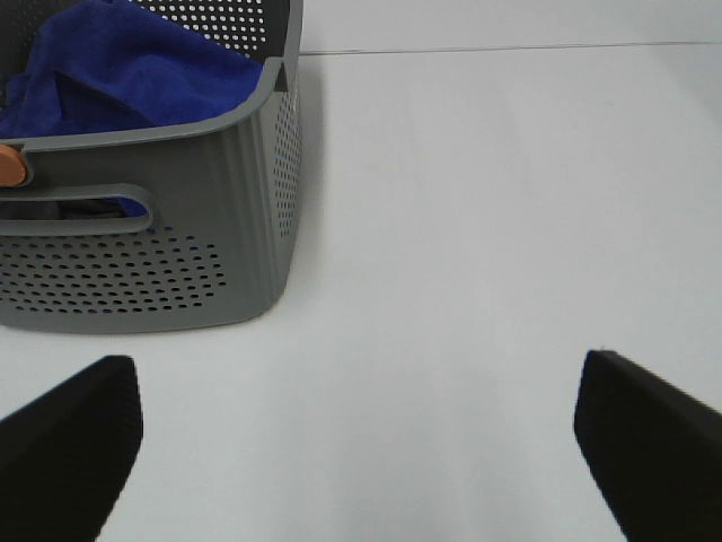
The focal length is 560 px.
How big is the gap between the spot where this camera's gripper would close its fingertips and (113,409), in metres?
0.049

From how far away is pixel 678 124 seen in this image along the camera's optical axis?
0.604 meters

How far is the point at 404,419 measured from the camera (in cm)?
37.6

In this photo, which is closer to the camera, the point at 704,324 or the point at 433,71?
the point at 704,324

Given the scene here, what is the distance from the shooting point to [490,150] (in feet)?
1.870

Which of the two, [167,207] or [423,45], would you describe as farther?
[423,45]

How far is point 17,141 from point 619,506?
27.0cm

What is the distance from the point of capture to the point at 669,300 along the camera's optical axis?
1.463 ft

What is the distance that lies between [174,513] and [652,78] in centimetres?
66.9

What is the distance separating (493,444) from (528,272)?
6.05 inches

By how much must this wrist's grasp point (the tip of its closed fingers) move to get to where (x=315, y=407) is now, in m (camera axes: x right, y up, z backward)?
(-0.030, -0.078, -0.261)

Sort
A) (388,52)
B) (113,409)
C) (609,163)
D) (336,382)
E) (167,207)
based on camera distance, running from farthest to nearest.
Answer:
(388,52), (609,163), (336,382), (167,207), (113,409)

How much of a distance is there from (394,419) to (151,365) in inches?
6.95

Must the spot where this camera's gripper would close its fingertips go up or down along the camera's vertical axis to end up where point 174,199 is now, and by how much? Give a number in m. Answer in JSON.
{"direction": "up", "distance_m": 0.057}

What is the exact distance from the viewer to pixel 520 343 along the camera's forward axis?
41.7cm

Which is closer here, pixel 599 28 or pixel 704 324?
pixel 704 324

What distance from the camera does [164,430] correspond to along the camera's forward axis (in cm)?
36.9

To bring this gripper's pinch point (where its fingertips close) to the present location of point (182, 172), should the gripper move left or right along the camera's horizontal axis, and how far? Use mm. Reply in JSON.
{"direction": "left", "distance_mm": 89}

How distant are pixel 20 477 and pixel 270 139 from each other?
0.858 feet

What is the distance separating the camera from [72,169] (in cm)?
26.9

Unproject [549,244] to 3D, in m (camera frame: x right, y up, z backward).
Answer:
(0.165, 0.002, -0.484)

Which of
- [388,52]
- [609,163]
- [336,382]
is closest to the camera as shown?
[336,382]

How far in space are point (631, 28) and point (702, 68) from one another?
111mm

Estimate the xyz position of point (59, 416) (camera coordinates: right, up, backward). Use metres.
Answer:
(-0.048, -0.027, -0.090)

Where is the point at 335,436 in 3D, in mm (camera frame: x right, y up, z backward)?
(-15, -125, -368)

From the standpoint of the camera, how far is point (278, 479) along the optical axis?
13.75 inches

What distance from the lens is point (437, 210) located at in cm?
51.0
